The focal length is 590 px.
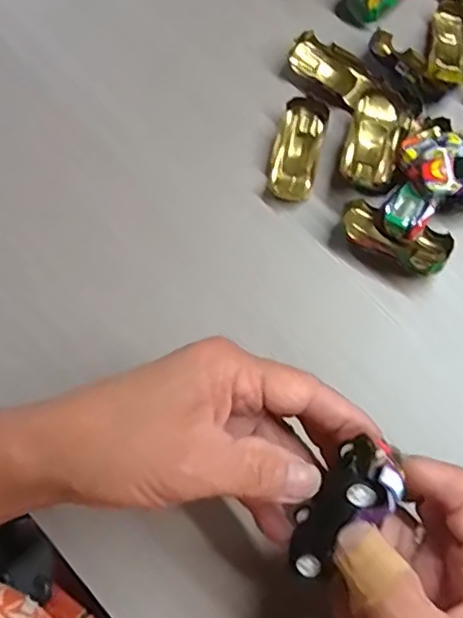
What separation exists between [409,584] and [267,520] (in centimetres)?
7.3

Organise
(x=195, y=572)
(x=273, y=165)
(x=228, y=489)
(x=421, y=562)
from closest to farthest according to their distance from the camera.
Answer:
(x=228, y=489)
(x=421, y=562)
(x=195, y=572)
(x=273, y=165)

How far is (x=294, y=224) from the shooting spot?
0.354 m

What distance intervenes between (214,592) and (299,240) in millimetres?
194

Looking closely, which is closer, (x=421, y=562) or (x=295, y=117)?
(x=421, y=562)

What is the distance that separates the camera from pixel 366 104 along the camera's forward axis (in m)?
0.347

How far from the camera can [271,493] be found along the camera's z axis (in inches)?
9.19

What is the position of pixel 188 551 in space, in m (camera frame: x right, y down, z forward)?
(-0.020, 0.122, 0.313)

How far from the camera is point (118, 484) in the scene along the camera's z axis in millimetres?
220

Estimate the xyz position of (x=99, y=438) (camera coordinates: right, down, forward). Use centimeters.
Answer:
(-4.7, 4.7, 22.7)

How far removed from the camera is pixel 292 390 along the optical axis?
243 mm

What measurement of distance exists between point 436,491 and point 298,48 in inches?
10.82

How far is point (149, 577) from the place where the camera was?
1.028 ft

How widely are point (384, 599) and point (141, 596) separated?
0.467 feet

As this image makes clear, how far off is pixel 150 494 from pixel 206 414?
0.034 metres

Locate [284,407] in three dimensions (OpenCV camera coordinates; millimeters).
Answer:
(22, 39, 243)

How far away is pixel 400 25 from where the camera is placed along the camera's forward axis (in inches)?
14.94

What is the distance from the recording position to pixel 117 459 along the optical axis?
22.2 centimetres

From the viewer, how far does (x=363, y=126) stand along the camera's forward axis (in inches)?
13.63

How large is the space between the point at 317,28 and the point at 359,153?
10.4cm

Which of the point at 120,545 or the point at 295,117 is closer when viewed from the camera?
the point at 120,545

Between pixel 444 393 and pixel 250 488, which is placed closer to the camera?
pixel 250 488

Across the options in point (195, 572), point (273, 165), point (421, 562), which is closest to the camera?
point (421, 562)
